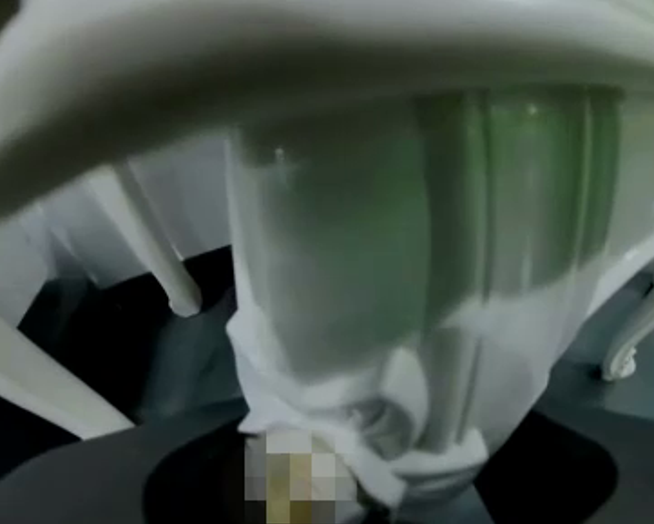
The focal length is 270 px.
Checking: how far is the point at (191,385) from my camera right now?
Answer:
48.0 cm
Checking: how far is the point at (201,213) from my camera right now?
Answer:
56.7 cm
Checking: how far is the point at (218,374) from my camera right now?
Answer:
49.0 cm
Checking: how far is the point at (174,327) from my camera right now?
Answer:
61.2 cm
Checking: how far is the point at (136,218) from my camera right now?
Answer:
47.5 cm
Checking: how far is the point at (183,332) from my camera right now?
Answer:
59.5 cm
How much distance lies between the point at (174,327) and the point at (136,218), point to point?
Answer:
26.7 cm
